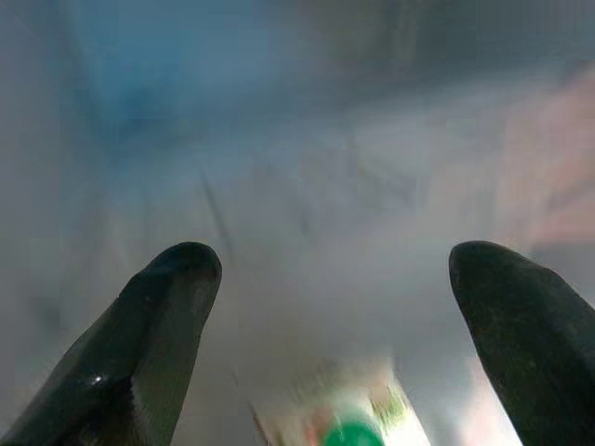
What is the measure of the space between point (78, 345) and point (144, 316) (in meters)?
0.011

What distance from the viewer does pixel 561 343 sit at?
0.199ft

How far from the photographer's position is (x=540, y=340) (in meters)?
0.064

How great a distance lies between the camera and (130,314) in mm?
66

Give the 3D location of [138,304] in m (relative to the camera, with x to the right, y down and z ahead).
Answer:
(-0.029, 0.014, 0.067)

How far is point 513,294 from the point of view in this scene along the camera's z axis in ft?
0.244

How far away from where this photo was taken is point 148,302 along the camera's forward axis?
68mm

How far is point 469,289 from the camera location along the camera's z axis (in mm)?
88

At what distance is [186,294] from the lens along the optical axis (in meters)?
0.079

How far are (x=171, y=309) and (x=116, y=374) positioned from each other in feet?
0.048

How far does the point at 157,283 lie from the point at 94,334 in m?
0.014

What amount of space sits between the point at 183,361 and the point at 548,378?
0.066 m

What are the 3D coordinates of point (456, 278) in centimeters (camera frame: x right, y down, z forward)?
(4.0, 1.4, 9.6)

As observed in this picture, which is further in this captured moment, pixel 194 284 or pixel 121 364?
pixel 194 284

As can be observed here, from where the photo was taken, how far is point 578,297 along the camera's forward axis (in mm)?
70

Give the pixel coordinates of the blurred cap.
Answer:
(349, 431)
